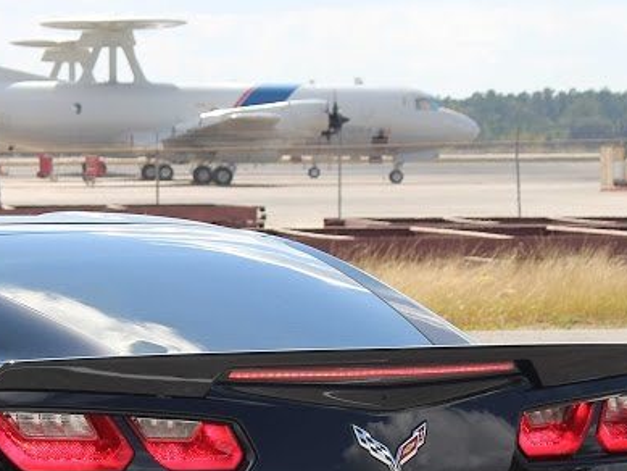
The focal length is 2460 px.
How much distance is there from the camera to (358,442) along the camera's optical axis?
501cm

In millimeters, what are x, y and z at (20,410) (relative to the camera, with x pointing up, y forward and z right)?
(-345, 4838, -578)

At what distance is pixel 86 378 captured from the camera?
15.9 ft

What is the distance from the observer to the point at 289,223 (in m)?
51.6

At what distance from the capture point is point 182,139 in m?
77.5

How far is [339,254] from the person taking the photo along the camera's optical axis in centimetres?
2667

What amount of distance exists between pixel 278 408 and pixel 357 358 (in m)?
0.21

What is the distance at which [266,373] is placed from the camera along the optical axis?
4.98 meters

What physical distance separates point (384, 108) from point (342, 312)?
7153 centimetres

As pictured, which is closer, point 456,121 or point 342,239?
point 342,239

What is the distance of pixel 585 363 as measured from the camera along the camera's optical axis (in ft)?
17.6

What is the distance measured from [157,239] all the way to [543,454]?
1.49m

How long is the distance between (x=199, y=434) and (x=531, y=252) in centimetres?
2361

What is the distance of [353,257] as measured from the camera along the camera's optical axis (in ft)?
91.6

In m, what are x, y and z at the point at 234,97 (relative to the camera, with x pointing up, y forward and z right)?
(4.41, 79.41, -2.54)

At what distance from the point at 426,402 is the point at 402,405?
6cm

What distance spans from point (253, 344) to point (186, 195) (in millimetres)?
60951

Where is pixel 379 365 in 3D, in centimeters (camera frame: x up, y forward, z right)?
(-27, 507, 14)

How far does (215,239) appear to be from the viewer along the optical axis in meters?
6.54
